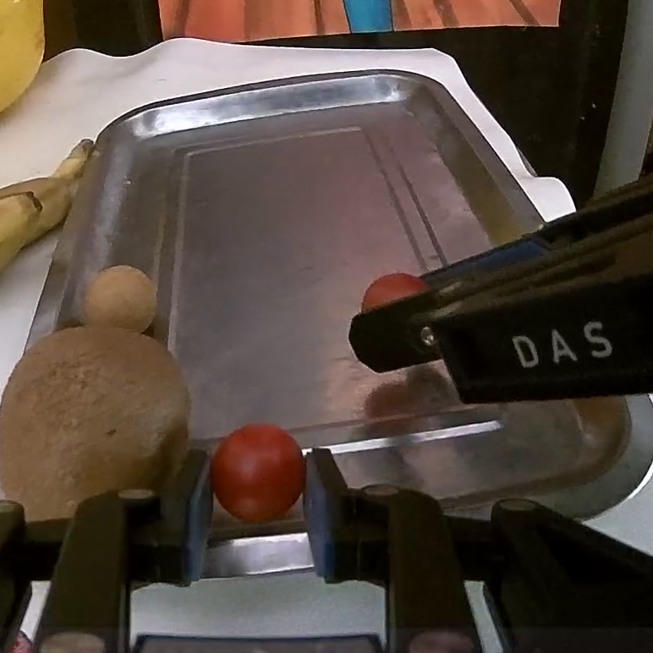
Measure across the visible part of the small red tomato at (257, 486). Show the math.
True span ≈ 2.3 cm
Edges: (257, 424), (257, 522)
Span in the image = 522 − 424 = 98 px
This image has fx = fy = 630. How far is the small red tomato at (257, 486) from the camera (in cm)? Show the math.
Distance from the camera = focal length × true span ÷ span in the image = 630 × 2.3 ÷ 98 = 14.8 cm
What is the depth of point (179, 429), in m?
0.170
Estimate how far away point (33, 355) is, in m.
0.175
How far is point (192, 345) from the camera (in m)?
0.232
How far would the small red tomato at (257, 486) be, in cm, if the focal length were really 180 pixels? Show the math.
Distance from the camera = focal length × true span ÷ span in the image = 180 × 2.3 ÷ 98 = 4.2 cm
